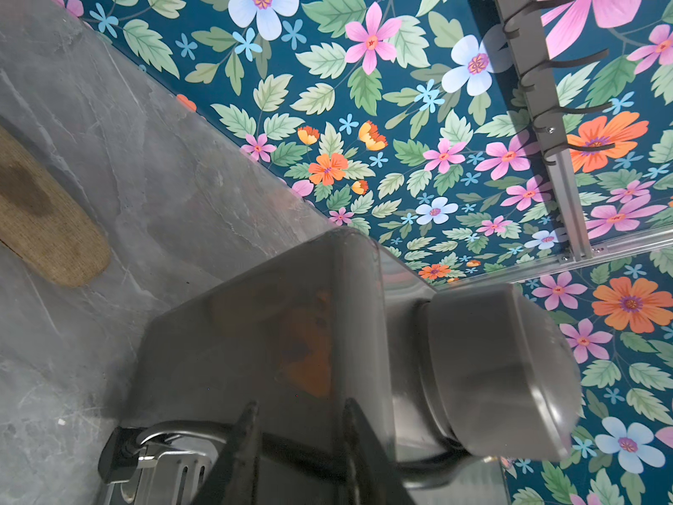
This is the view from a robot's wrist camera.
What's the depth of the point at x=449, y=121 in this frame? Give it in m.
0.485 m

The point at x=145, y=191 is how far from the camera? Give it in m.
0.325 m

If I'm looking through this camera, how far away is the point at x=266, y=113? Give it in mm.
456 mm

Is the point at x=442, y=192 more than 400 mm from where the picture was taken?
Yep

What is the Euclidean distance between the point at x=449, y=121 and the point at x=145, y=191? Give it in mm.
465 mm

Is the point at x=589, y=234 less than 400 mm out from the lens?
Nope

